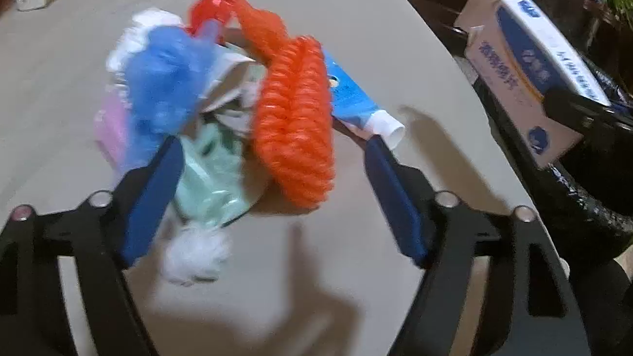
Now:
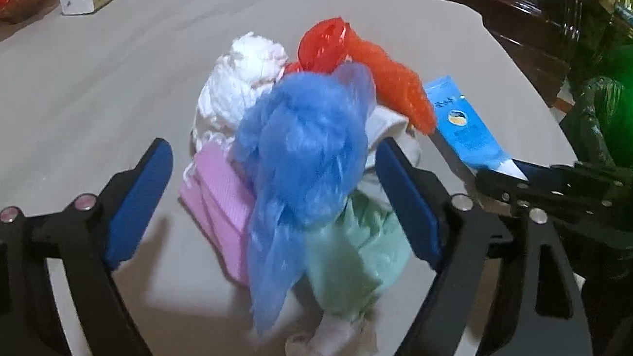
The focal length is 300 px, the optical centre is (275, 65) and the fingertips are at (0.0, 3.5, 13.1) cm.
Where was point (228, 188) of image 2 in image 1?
[120, 120]
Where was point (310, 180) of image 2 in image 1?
[155, 99]
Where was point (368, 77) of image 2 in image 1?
[217, 26]
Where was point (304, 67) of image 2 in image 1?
[190, 30]
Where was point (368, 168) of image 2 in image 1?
[227, 102]
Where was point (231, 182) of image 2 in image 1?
[123, 115]
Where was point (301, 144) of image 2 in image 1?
[149, 73]
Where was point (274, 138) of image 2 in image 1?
[135, 73]
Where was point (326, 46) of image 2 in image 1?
[205, 11]
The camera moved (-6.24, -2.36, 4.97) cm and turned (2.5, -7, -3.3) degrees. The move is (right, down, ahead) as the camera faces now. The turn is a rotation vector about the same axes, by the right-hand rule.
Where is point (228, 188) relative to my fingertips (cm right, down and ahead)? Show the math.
Match in image 1: (120, 120)
Lens distortion: too large to triangulate
Estimated depth ~ 14.8 cm
Right of the camera ~ -2.5 cm
Down from the camera ~ 6.5 cm
Offset = (right, down, depth) - fingertips = (-2.5, 6.5, 14.8) - (0.0, 3.5, 13.1) = (-2.5, 3.0, 1.7) cm
Between the fingers? no
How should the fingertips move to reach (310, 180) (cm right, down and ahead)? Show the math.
Match in image 1: (155, 99)
Lens distortion: too large to triangulate
Estimated depth ~ 11.2 cm
Right of the camera ~ 1.4 cm
Down from the camera ~ 4.5 cm
Offset = (right, down, depth) - fingertips = (1.4, 4.5, 11.2) - (0.0, 3.5, 13.1) = (1.4, 1.0, -1.9) cm
Between the fingers? yes
